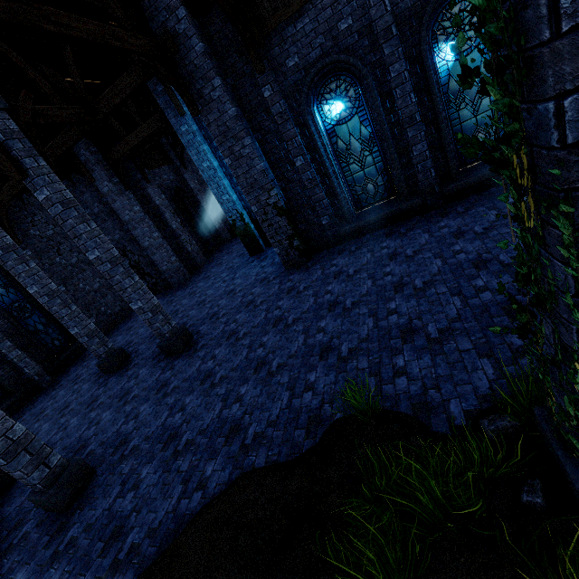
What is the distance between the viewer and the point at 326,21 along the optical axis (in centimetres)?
687

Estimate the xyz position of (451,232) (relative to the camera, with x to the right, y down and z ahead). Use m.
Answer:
(3.90, -1.38, 6.96)

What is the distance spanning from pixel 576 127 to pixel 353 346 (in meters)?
4.42

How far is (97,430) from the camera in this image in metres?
7.05

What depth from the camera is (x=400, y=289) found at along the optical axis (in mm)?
6012

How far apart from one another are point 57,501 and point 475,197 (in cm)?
1138

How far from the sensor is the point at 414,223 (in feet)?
27.5

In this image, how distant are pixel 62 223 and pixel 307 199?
6520mm

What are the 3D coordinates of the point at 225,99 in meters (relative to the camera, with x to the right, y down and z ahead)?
(-1.71, -5.09, 7.74)

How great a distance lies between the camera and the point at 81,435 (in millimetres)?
7184

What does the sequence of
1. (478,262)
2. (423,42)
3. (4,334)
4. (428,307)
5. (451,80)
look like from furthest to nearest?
1. (4,334)
2. (451,80)
3. (423,42)
4. (478,262)
5. (428,307)

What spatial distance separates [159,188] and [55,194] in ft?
35.3

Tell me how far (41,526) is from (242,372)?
4.33m

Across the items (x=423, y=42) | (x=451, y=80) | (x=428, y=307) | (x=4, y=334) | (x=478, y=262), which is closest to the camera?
(x=428, y=307)

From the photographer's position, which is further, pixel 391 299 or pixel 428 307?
pixel 391 299

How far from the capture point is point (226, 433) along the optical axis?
4895 mm

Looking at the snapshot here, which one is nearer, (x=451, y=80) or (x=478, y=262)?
(x=478, y=262)

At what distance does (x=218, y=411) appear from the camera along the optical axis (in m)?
5.49

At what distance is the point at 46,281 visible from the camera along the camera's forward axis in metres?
8.70

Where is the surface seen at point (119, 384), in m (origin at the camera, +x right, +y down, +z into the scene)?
(-5.08, 2.86, 8.66)

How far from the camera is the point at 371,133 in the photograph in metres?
8.20

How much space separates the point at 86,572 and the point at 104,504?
0.99 metres

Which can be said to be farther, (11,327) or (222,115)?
(11,327)
